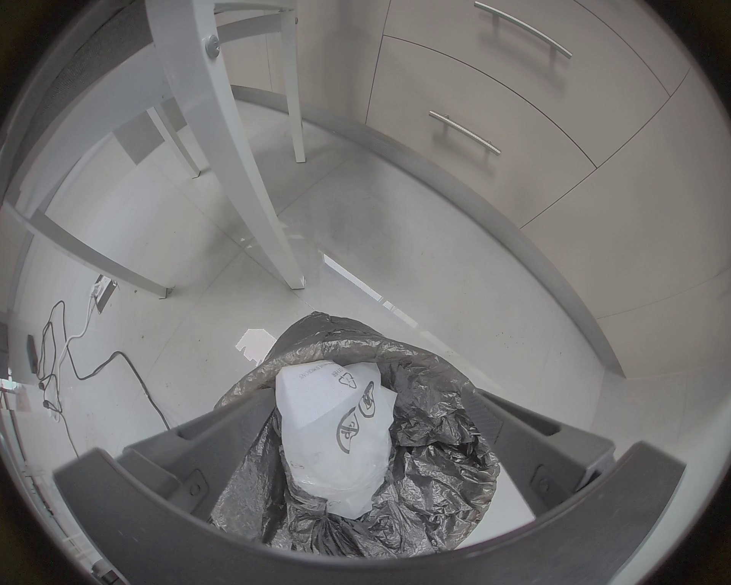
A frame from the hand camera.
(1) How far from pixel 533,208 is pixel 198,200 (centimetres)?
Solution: 81.1 centimetres.
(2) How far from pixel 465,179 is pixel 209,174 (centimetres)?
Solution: 69.4 centimetres.
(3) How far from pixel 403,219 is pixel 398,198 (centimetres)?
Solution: 6.8 centimetres.
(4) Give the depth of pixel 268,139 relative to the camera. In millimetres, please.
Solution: 495 millimetres.
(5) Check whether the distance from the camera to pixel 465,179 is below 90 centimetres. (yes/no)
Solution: Yes.
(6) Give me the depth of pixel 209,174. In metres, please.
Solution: 0.432 metres.
